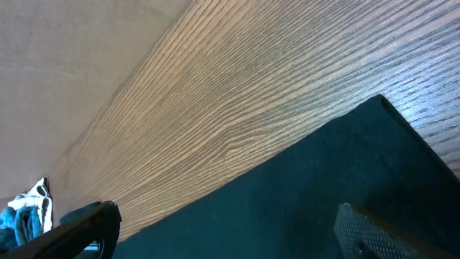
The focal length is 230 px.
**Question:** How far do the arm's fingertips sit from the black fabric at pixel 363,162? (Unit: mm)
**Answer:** 92 mm

